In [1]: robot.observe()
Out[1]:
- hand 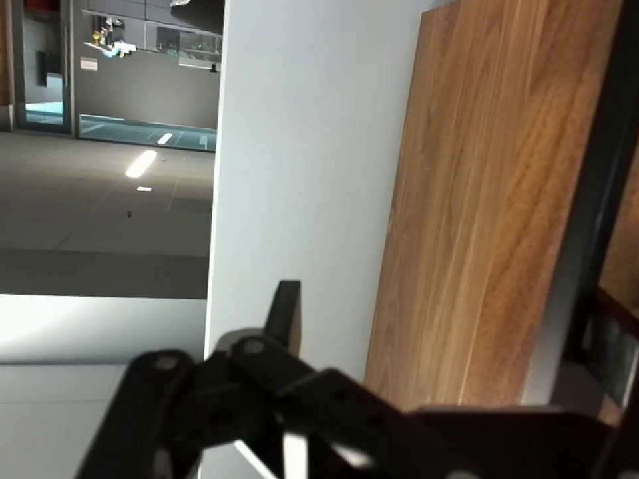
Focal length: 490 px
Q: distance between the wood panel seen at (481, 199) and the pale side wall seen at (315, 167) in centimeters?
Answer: It comes to 33.2 cm.
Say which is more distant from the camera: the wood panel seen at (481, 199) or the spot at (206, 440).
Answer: The wood panel seen at (481, 199) is the farther one.
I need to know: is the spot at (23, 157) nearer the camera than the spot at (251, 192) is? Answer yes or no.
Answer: No.
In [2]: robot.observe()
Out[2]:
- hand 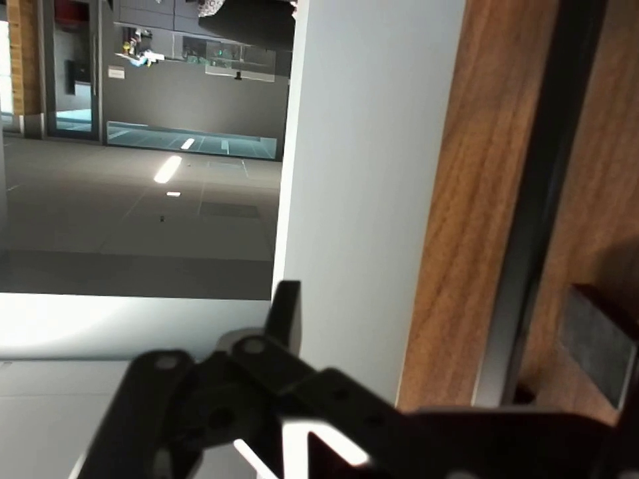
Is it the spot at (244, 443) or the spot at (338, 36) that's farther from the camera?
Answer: The spot at (338, 36) is further.
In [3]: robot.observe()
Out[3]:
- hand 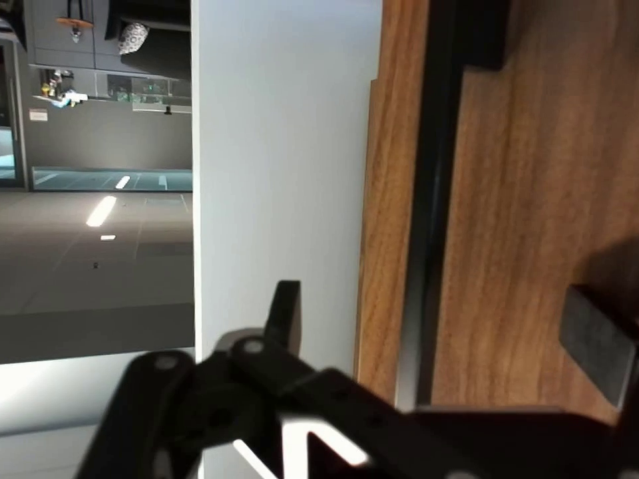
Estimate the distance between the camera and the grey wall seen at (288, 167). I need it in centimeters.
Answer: Approximately 90.1 cm.
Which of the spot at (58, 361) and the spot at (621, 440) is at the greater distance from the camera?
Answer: The spot at (58, 361) is further away.
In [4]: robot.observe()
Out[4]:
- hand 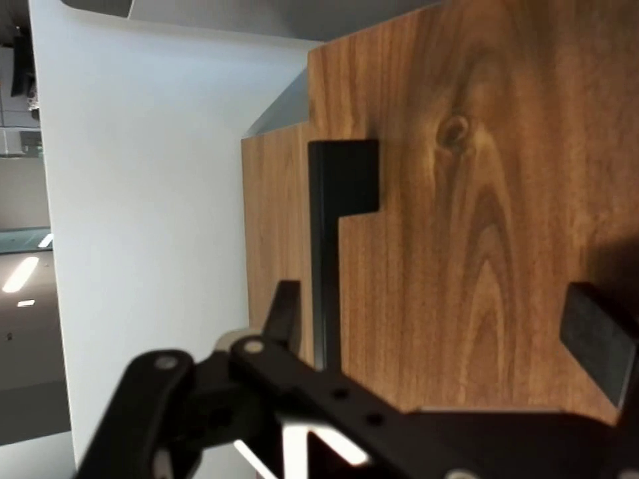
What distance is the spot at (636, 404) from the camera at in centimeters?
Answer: Approximately 8.6 cm.
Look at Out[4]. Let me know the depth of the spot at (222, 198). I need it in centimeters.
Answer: Roughly 88.9 cm from the viewpoint.
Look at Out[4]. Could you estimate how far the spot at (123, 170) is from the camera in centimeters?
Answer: Close to 81.9 cm.
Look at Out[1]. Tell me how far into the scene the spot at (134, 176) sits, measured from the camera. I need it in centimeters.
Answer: 543.0 cm.
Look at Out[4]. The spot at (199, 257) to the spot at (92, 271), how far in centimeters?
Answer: That's roughly 17.2 cm.
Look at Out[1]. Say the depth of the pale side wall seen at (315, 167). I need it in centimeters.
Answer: The depth is 84.3 cm.
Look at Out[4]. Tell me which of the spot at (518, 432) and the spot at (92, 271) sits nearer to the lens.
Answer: It's the spot at (518, 432).
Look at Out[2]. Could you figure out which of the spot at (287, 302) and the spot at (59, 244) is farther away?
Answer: The spot at (59, 244) is farther.
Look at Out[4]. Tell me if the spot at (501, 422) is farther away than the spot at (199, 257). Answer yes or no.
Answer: No.
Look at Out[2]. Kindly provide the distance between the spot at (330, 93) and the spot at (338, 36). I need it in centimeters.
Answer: That's roughly 9.7 cm.
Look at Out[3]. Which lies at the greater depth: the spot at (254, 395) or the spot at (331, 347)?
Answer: The spot at (331, 347) is deeper.
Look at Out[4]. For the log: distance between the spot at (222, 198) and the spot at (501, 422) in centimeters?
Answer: About 83.2 cm, straight-line.
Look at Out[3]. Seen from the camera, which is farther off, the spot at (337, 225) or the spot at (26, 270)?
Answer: The spot at (26, 270) is further.
